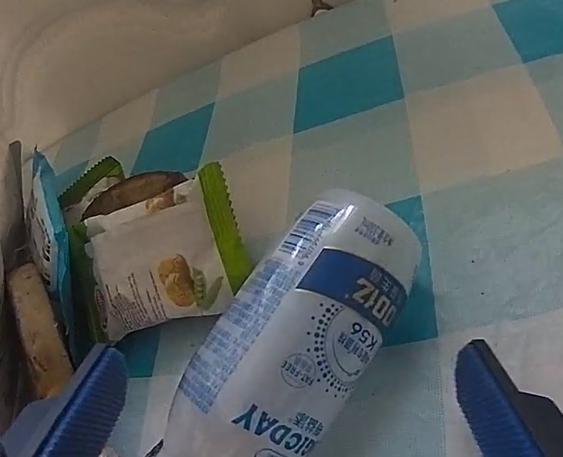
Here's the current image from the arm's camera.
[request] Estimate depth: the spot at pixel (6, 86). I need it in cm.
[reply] It's about 34.3 cm away.
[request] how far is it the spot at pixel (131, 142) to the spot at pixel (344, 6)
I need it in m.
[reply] It's about 0.161 m.
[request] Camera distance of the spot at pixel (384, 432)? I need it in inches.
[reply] I'd estimate 5.1 in.
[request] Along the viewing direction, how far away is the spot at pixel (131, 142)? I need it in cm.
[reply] The depth is 31.0 cm.
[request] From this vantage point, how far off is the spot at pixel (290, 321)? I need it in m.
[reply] Its depth is about 0.119 m.
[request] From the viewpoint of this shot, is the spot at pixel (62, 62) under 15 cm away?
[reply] No
